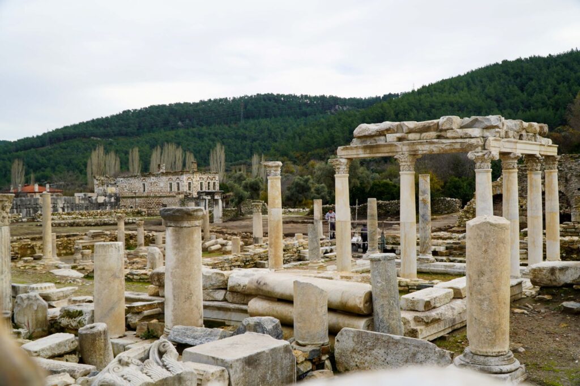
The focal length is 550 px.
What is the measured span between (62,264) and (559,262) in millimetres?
16435

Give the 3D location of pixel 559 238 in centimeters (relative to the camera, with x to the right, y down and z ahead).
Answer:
(854, 144, 1745)

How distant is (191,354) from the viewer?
23.0ft

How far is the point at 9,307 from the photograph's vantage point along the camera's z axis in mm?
10391

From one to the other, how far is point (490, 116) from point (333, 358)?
25.3 ft

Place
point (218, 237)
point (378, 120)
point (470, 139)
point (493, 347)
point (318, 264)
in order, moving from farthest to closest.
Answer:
point (378, 120) > point (218, 237) > point (318, 264) > point (470, 139) > point (493, 347)

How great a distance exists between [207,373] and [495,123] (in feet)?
31.5

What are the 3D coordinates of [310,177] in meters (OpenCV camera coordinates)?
(1.94, -1.46, 51.62)

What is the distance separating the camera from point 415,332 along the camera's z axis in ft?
29.7

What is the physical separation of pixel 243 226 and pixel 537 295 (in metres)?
28.2

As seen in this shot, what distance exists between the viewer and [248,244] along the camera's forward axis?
27.3 m

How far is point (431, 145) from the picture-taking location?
13.5 metres

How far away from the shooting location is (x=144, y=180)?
6244 cm

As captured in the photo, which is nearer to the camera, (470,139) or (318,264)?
(470,139)

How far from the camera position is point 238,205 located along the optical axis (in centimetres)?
5047

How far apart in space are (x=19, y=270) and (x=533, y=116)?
4949 centimetres

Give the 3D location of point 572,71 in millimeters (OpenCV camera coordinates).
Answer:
(31964, -13818, 62438)

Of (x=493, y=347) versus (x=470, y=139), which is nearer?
(x=493, y=347)

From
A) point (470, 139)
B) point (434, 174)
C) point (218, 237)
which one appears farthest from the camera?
point (434, 174)

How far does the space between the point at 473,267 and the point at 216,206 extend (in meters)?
40.3

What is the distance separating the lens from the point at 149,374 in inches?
254

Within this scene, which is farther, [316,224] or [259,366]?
[316,224]

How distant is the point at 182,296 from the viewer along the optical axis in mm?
8836
